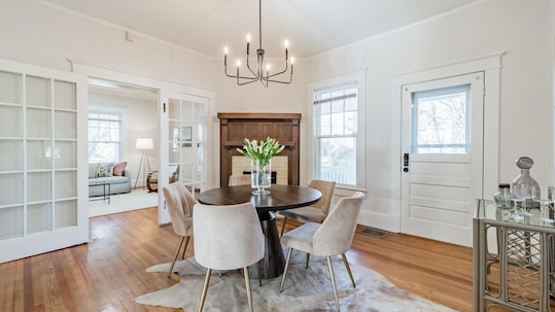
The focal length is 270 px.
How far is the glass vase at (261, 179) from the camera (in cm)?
258.0
